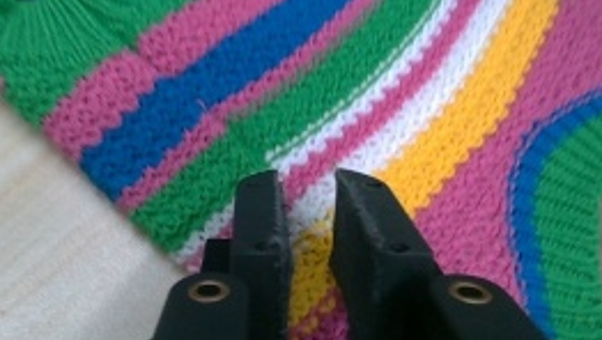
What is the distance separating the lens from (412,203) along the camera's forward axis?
12.4 centimetres

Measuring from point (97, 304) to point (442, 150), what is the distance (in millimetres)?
93

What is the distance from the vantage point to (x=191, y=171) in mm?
118

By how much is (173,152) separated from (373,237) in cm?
6.2

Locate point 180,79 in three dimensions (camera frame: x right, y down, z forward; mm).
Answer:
(-32, -24, 128)

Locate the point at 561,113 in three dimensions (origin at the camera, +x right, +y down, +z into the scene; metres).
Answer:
(0.073, -0.016, 0.146)

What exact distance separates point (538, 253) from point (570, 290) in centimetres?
1.1

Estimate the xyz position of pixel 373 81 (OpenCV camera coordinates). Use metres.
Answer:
(0.020, -0.025, 0.142)

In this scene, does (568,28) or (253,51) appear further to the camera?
(568,28)

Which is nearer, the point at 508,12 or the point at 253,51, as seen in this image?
the point at 253,51

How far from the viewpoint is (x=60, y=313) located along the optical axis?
4.09 inches

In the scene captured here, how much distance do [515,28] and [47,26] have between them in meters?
0.136

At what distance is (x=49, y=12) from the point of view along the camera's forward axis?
129mm

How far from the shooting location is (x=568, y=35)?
0.159 meters

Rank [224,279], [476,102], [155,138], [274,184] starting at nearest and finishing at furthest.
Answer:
[224,279], [274,184], [155,138], [476,102]

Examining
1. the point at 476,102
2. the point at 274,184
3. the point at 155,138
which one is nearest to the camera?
the point at 274,184

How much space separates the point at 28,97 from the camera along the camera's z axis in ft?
0.388

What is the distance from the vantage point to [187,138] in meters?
0.121

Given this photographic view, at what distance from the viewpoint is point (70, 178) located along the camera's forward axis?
0.388 ft

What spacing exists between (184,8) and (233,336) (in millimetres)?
104

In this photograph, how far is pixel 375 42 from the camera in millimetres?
147

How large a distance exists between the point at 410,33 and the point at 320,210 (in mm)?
71

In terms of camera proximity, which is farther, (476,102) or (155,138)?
(476,102)
